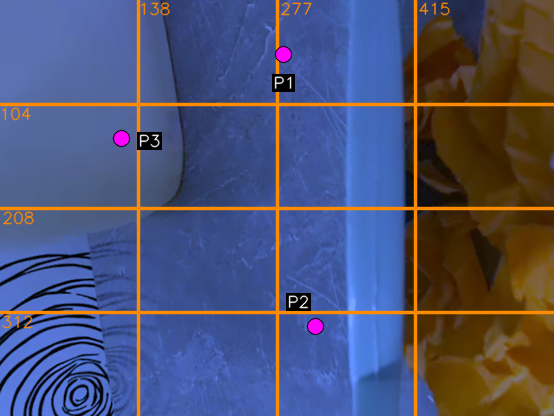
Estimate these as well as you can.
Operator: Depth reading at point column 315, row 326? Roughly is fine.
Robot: 269 millimetres
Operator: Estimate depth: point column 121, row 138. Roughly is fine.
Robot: 354 millimetres
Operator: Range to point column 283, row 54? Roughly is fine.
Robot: 261 millimetres
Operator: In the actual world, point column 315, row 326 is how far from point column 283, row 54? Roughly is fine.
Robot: 116 millimetres
